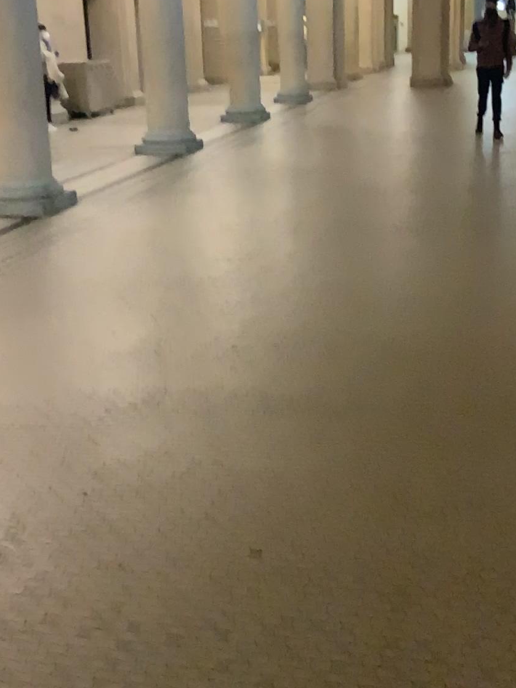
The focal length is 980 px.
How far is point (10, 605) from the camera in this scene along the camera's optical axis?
2.75 meters

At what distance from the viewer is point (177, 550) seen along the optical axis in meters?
3.00

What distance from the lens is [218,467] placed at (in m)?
3.56

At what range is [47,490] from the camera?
342 centimetres

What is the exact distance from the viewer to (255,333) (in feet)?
16.3

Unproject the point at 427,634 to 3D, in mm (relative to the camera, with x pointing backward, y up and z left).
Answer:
(-2540, -734, -429)

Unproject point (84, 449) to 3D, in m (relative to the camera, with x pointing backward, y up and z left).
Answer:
(-3.75, -0.39, 0.65)

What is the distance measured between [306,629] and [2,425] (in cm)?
185

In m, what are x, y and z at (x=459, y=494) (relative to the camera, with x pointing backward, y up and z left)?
(-3.26, -0.50, -0.66)

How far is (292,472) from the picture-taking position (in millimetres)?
3492

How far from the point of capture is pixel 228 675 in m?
2.42

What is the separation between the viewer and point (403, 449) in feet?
11.9

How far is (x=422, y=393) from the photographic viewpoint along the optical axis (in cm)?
412
